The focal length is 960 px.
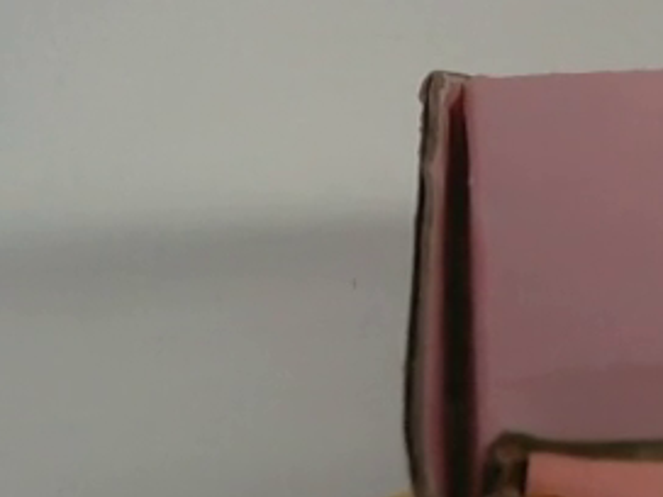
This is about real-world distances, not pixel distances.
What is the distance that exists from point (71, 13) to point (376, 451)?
23.4cm

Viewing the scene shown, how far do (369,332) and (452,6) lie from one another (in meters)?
0.168

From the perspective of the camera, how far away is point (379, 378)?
0.279 meters

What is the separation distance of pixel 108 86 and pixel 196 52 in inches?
1.40

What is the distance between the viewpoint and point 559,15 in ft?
1.267

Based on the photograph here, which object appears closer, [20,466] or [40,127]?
[20,466]

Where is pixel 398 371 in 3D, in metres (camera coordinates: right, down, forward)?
(0.020, 0.036, 0.281)

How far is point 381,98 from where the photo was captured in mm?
359

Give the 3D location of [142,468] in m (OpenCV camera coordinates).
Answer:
(-0.049, 0.058, 0.268)

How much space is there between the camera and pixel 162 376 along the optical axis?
0.286 meters

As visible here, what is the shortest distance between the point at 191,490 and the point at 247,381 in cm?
3.5

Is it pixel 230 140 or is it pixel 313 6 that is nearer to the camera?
pixel 230 140

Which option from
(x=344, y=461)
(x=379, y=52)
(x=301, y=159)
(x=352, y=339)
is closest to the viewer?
(x=344, y=461)

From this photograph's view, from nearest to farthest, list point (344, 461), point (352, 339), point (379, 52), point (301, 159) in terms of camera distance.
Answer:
point (344, 461) < point (352, 339) < point (301, 159) < point (379, 52)

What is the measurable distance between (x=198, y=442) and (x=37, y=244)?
9.3cm

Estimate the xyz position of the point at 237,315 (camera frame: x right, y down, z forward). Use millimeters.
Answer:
(-27, 20, 298)

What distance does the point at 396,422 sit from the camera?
271 mm

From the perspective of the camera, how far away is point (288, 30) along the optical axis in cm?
38.8

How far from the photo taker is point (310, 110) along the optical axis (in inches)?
13.99

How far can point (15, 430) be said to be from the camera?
0.915 ft

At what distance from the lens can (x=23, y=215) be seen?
0.330 metres

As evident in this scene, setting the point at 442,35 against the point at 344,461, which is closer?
the point at 344,461

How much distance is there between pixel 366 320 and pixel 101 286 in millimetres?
83
